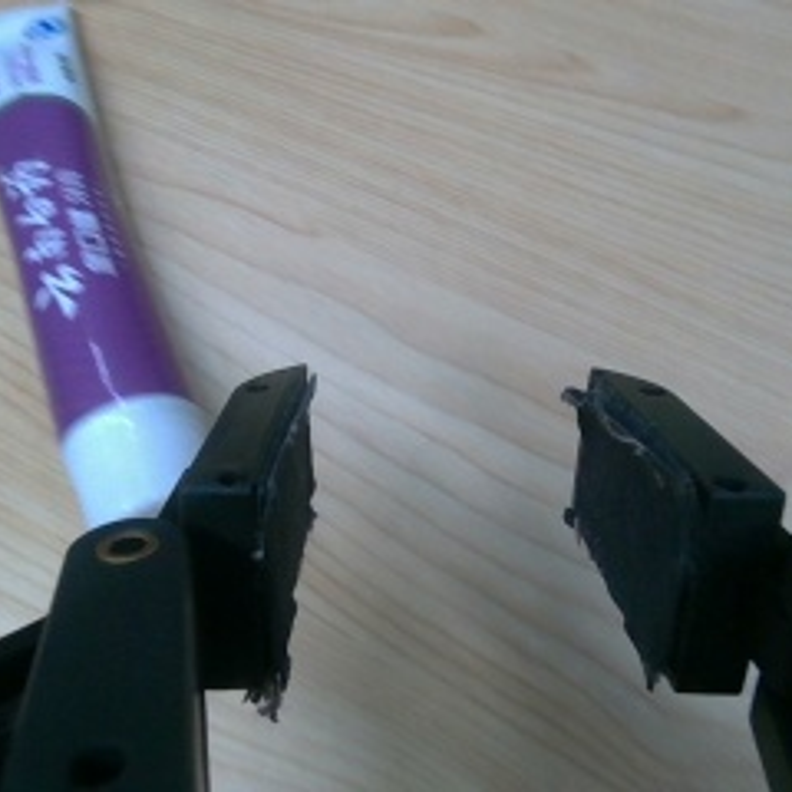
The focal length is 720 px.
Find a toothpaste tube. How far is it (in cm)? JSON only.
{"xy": [130, 424], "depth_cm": 13.9}
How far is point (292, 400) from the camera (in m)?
0.10
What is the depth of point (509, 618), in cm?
14.9
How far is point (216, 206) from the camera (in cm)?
20.3
